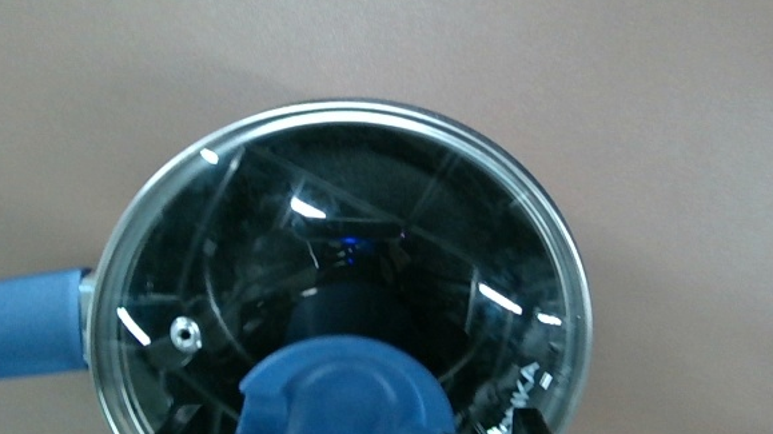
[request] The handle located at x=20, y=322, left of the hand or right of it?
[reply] left
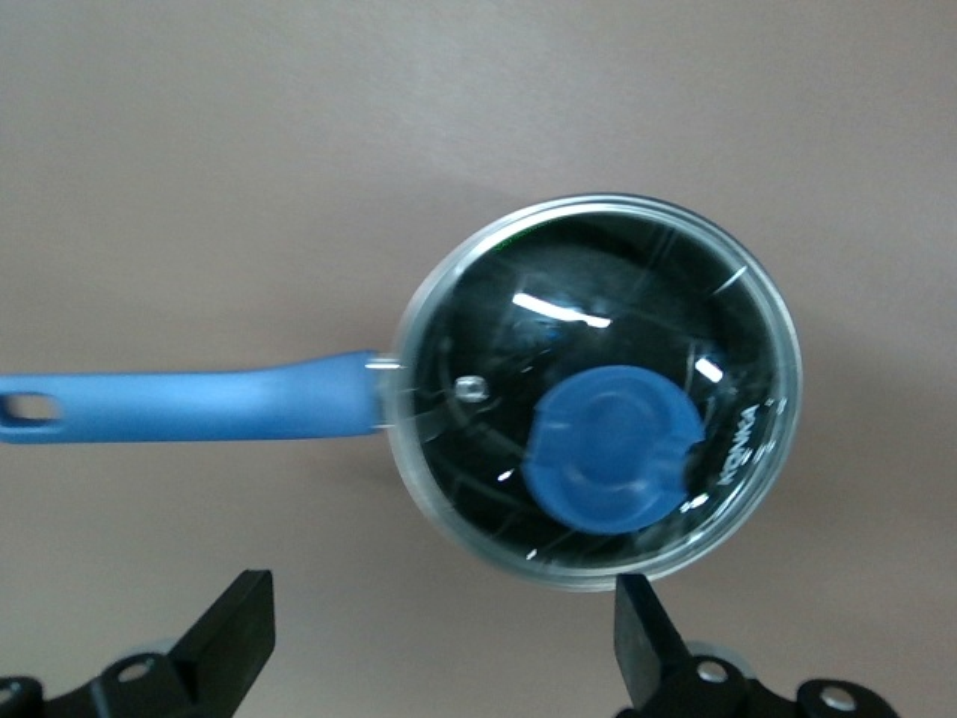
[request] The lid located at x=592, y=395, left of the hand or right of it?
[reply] right
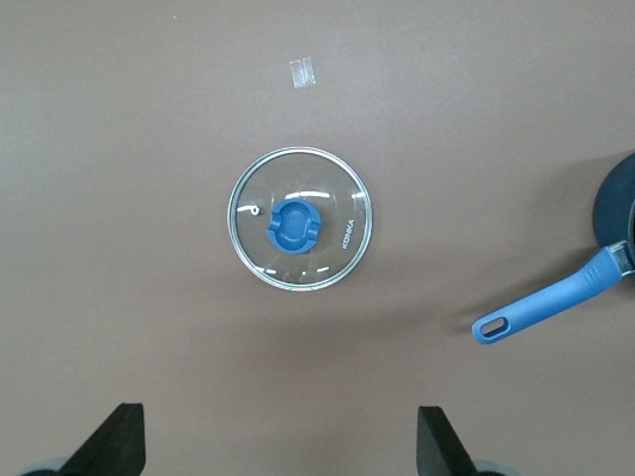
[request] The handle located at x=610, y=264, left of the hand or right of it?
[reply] right
